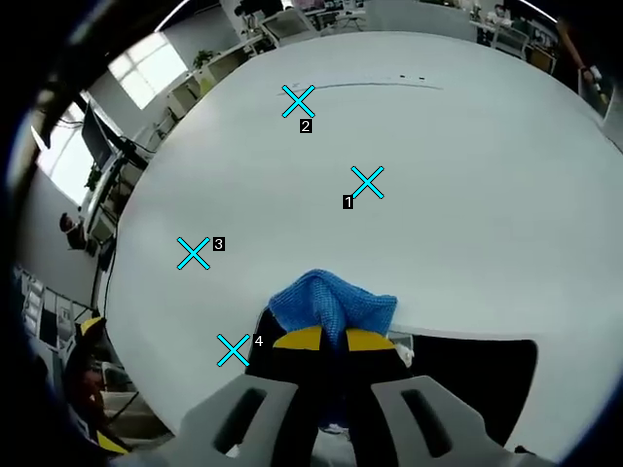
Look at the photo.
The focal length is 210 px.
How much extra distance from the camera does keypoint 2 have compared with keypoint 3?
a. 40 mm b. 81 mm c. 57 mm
b. 81 mm

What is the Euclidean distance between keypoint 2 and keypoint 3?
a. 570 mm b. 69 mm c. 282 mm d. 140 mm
c. 282 mm

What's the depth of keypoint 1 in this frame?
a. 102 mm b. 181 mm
b. 181 mm

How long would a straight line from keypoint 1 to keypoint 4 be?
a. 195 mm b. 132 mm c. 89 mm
a. 195 mm

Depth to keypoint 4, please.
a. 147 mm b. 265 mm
a. 147 mm

